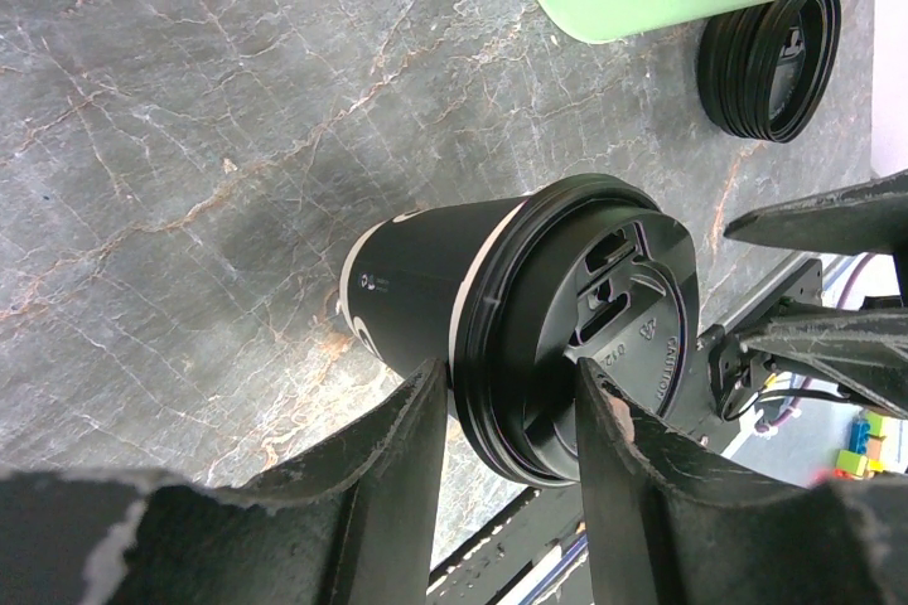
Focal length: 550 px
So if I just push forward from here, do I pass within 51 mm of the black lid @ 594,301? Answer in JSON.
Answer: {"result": true}
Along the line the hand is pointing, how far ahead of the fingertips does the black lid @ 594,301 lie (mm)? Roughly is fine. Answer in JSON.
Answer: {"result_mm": 11}
